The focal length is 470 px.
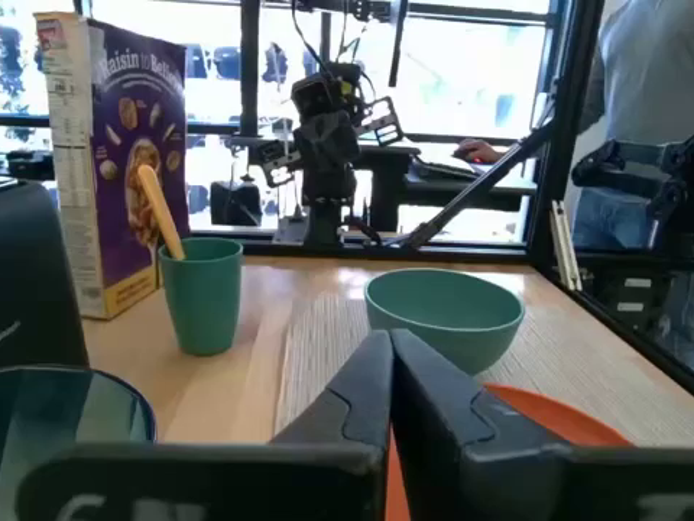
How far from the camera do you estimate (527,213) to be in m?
0.803

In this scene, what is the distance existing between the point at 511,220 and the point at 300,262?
0.428m

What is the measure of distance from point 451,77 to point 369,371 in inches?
146.08

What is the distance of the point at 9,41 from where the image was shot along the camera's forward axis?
3001mm

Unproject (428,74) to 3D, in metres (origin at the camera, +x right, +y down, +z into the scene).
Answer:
(0.598, -1.360, 3.437)

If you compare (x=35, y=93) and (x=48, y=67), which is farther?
(x=35, y=93)

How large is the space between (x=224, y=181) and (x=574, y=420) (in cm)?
327.0

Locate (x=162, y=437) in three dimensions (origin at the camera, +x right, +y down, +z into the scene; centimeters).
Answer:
(-13.8, 13.3, 34.6)

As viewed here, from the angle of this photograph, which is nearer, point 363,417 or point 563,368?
point 363,417

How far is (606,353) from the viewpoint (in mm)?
511

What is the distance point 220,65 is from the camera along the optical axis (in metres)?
2.976

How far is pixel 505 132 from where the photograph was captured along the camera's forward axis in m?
3.575

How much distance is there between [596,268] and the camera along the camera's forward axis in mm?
788

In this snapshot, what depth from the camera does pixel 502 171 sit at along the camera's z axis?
2.411ft

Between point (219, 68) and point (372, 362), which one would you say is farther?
point (219, 68)

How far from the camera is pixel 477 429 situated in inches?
2.44

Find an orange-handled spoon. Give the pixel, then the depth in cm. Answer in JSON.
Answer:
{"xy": [165, 222], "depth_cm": 45.2}

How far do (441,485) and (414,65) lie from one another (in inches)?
145.01
